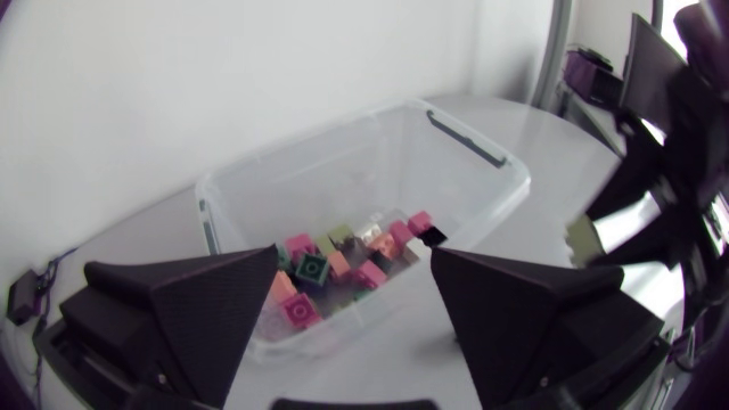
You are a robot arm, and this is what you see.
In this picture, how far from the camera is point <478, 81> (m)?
0.823m
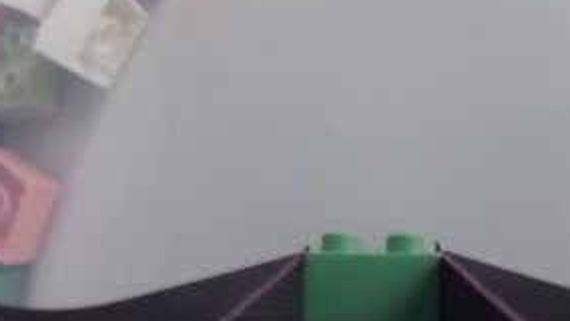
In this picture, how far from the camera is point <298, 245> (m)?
0.141m
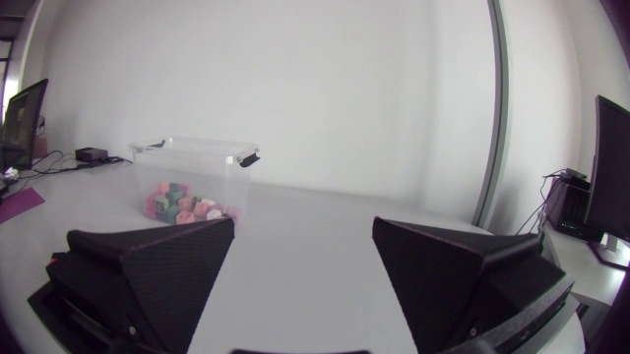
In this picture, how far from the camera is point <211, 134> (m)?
0.813m
